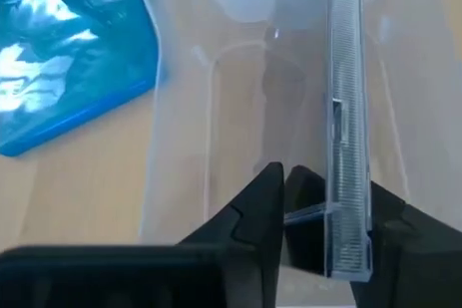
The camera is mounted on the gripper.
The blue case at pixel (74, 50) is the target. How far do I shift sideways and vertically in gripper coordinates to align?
left by 17.1 cm, then up by 2.4 cm
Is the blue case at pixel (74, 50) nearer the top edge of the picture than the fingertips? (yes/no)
yes
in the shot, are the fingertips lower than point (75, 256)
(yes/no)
no
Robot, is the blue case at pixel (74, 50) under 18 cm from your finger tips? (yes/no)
no
